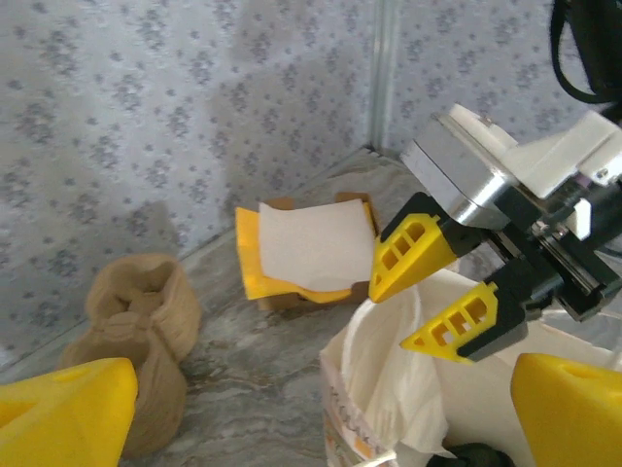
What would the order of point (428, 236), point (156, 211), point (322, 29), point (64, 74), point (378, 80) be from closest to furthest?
point (428, 236)
point (64, 74)
point (156, 211)
point (322, 29)
point (378, 80)

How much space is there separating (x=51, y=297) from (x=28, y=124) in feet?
0.836

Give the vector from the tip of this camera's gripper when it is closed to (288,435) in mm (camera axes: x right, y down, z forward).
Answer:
(-35, 209, 367)

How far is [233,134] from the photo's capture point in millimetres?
666

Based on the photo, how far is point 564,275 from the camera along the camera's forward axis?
0.173m

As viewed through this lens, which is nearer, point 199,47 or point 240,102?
point 199,47

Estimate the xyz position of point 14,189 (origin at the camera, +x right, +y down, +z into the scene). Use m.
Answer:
(-0.369, -0.055, 0.461)

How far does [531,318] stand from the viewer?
0.607 feet

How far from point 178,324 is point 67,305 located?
0.787 feet

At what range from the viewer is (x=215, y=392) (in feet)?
1.646

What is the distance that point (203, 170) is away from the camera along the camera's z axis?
25.79 inches

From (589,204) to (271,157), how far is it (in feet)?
2.103

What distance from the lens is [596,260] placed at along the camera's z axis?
16.2 cm

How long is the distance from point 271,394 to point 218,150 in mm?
405

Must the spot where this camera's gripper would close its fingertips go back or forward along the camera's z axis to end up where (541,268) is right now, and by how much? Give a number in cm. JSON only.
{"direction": "forward", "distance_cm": 7.6}

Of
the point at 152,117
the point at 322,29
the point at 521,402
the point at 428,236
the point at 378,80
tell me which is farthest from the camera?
the point at 378,80

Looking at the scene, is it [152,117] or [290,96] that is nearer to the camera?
[152,117]

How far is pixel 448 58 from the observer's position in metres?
0.756

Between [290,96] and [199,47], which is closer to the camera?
[199,47]

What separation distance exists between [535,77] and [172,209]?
2.209 ft

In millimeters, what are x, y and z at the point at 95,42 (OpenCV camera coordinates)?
(-265, -231, 454)

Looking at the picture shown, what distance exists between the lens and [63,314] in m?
0.583

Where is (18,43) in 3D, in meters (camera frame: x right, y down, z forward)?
(-0.318, -0.204, 0.405)

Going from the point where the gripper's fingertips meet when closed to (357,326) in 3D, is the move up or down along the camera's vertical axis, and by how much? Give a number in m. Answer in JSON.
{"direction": "down", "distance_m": 0.027}

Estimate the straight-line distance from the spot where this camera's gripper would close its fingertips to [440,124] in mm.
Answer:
106

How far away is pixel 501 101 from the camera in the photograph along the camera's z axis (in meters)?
0.727

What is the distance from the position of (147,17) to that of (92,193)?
24.6cm
